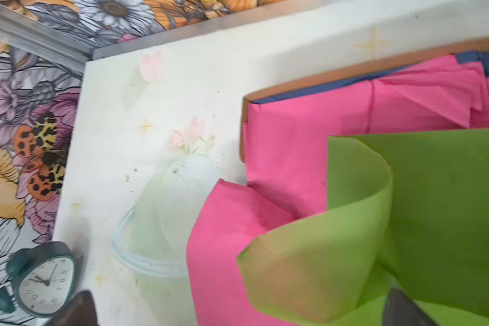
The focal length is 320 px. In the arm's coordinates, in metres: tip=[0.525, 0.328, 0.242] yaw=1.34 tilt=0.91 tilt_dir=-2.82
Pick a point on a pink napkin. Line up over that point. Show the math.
Pink napkin: pixel (284, 173)
Going straight down, the gripper lands at: (389, 248)
Error right in the picture ≈ -0.076 m
Error up in the picture ≈ 0.060 m
Picture right, in the arm's axes = (cos(yaw), sin(yaw)) = (cos(1.34), sin(1.34)) = (0.229, 0.973)
Picture up, in the arm's axes = (-sin(yaw), cos(yaw)) = (-0.973, 0.229)
Move = error right · picture right + error up · picture up = -0.076 · (0.229, 0.973) + 0.060 · (-0.973, 0.229) = (-0.076, -0.060) m
New position = tip + move = (0.525, 0.328) + (-0.076, -0.060) = (0.449, 0.268) m
Length of the move = √((-0.076)² + (-0.060)²) = 0.097 m
Lined up already (within 0.02 m)? 0.097 ≥ 0.02, so no
